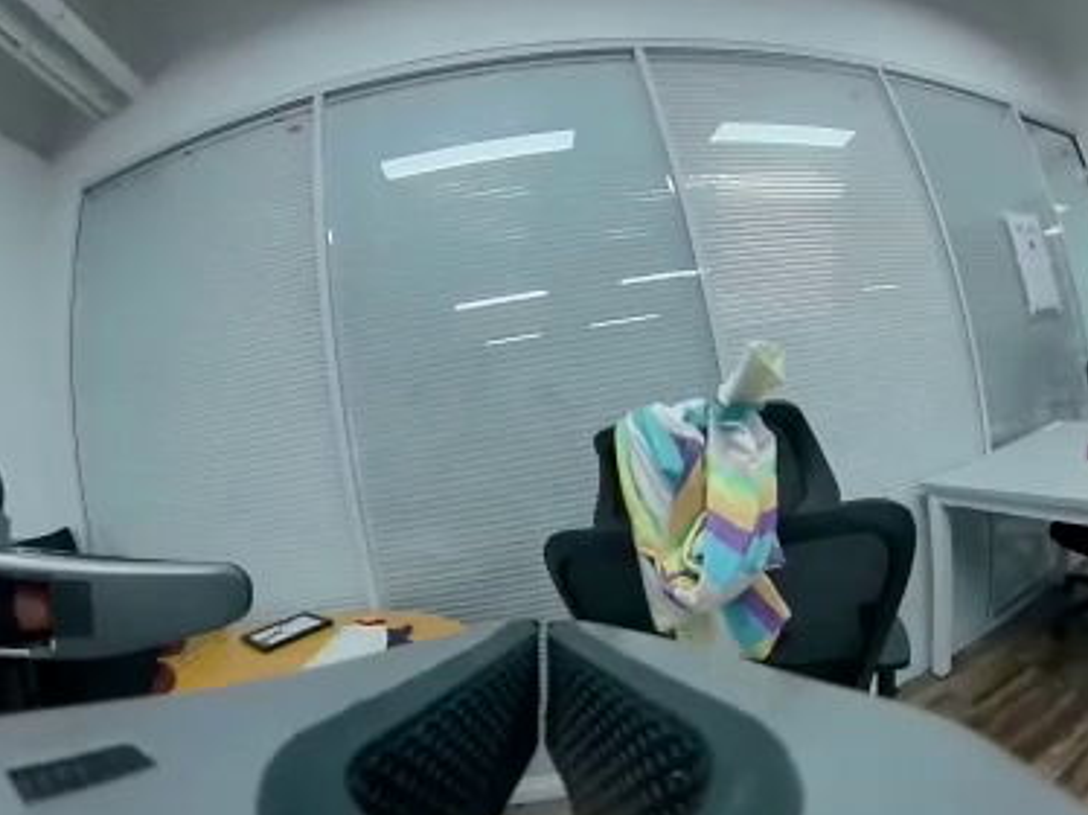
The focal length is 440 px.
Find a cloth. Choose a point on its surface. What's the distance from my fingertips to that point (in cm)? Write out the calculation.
Where the fingertips would meet: at (527, 596), depth ~ 10.7 cm
Cloth: at (699, 464), depth ~ 44.3 cm
Ahead = object depth - fingertip depth = 44.3 - 10.7 = 33.6 cm
Right of the fingertips ~ 15.9 cm
Down from the fingertips ~ 2.5 cm
Total distance = sqrt(ahead**2 + right**2 + down**2) = sqrt(33.6**2 + 15.9**2 + 2.5**2) = 37.3 cm
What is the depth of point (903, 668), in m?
0.577
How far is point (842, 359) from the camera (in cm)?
119.7
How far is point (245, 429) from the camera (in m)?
1.069
